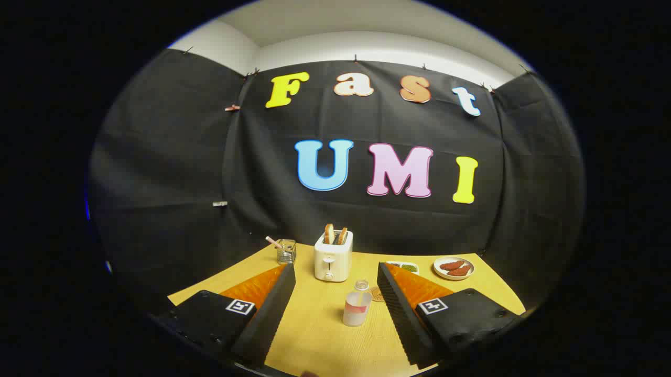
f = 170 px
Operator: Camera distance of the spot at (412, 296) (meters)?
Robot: It's roughly 0.08 meters from the lens.
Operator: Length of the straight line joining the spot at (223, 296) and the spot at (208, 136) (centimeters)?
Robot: ~111 centimeters
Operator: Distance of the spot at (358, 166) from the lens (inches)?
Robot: Its depth is about 34 inches.
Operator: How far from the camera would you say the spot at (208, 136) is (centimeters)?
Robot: Looks like 76 centimeters.
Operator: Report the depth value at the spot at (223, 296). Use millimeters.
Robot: I'd say 64 millimeters.
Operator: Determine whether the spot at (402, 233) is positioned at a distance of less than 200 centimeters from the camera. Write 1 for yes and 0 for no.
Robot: 1
